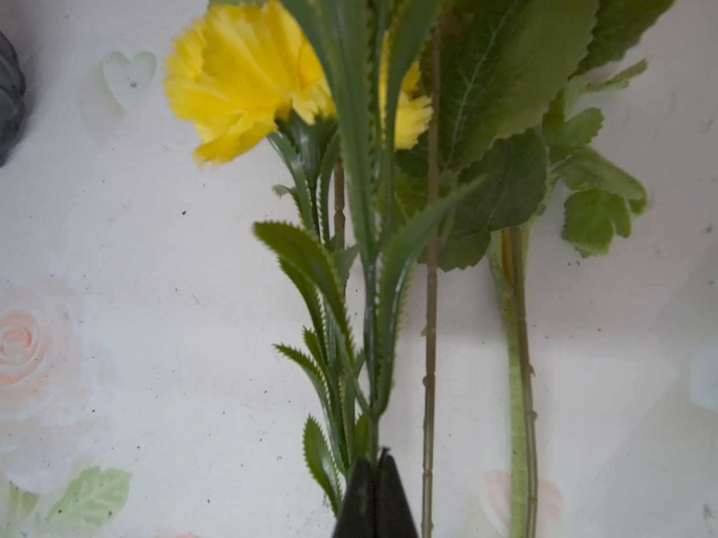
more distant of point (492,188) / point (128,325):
point (128,325)
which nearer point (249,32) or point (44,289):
point (249,32)
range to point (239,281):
18 centimetres
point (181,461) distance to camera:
18 centimetres
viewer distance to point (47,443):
19 centimetres
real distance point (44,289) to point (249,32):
20 centimetres
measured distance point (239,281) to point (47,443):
14 centimetres
